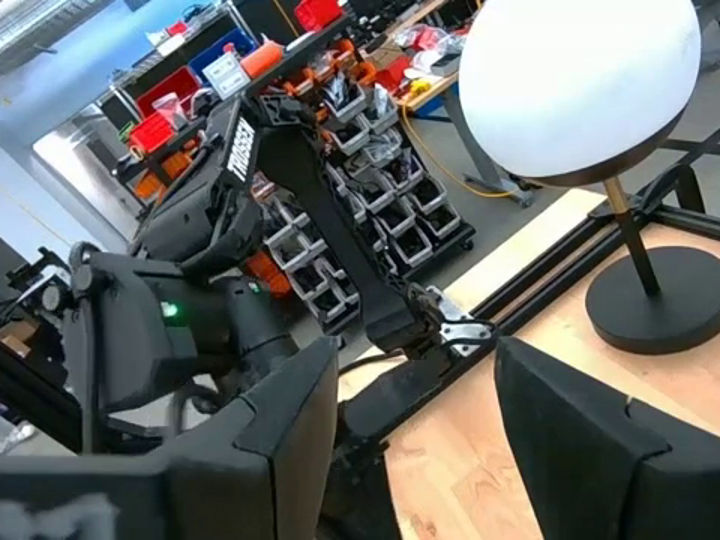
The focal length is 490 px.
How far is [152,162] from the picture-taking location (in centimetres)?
223.5

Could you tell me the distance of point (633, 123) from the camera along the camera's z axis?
1.241 ft

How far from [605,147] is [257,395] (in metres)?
0.399

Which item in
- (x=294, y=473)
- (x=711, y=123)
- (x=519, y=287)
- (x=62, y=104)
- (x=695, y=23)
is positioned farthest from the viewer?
(x=62, y=104)

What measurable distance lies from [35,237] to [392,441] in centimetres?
512.5

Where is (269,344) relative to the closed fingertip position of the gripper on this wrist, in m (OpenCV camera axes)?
(-0.068, 0.026, 0.189)

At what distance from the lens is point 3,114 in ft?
14.399

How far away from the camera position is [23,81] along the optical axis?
171.11 inches

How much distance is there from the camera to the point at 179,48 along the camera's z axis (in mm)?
3551

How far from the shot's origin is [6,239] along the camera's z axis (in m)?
4.553

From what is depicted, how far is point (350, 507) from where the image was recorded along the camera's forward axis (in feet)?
0.935

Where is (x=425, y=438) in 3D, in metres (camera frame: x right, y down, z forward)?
(0.083, 0.215, 0.612)

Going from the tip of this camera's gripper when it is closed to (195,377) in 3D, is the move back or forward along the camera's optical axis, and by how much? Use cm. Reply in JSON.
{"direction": "forward", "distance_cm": 15.3}

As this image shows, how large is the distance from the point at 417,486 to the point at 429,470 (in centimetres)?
2.4

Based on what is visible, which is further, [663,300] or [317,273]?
[317,273]

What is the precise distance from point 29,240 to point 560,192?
4737mm

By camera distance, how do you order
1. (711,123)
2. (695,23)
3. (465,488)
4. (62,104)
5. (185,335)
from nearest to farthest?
1. (185,335)
2. (695,23)
3. (465,488)
4. (711,123)
5. (62,104)

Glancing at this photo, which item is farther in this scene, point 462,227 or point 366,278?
point 462,227

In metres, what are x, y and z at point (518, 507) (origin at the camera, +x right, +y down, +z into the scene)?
(0.159, 0.239, 0.480)

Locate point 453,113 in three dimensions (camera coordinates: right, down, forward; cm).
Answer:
(47.6, -79.4, 244.4)

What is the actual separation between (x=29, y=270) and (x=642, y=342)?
5286 mm

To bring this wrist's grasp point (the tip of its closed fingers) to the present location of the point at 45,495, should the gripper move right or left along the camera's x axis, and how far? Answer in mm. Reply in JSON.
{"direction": "left", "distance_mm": 35}

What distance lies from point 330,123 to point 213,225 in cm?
186.6

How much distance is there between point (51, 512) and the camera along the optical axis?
3.6cm

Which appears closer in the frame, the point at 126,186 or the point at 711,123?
the point at 711,123

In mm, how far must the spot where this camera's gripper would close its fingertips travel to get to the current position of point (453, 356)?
574

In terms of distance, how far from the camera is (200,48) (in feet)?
11.855
